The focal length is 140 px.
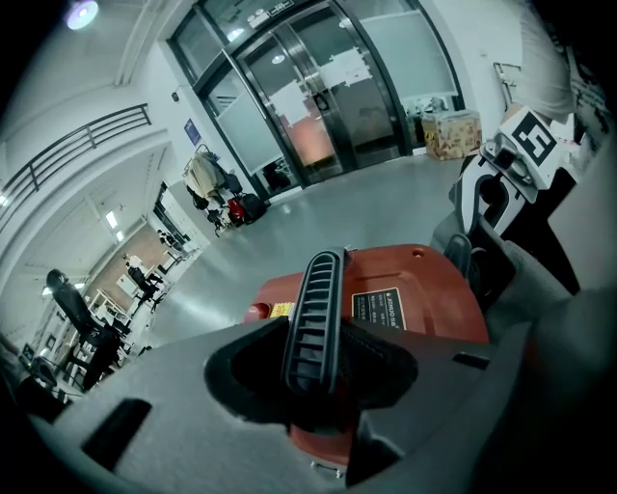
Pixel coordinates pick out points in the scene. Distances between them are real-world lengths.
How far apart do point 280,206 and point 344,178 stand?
1090mm

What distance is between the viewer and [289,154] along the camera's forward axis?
6.838 ft

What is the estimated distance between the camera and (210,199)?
90.08 inches

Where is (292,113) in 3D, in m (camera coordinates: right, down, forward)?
(-0.225, -1.899, 1.655)

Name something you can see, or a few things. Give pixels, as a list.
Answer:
- cardboard box [453, 130]
- red lid [415, 300]

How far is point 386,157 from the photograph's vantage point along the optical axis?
175.6 centimetres

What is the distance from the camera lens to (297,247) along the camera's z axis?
1.106 m

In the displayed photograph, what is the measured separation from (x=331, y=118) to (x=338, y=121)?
0.113 metres

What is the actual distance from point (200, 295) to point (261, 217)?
1465 mm

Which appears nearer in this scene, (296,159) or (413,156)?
(413,156)

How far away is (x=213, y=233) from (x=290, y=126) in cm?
283.7

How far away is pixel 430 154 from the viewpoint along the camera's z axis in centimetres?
136.9

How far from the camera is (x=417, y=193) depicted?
93.4 centimetres

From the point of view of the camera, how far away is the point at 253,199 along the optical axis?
227.6 centimetres

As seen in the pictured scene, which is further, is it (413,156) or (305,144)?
(305,144)

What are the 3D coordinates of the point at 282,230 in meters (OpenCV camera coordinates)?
(-0.265, -0.162, 1.501)

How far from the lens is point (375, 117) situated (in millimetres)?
1437

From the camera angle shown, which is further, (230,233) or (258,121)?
(230,233)
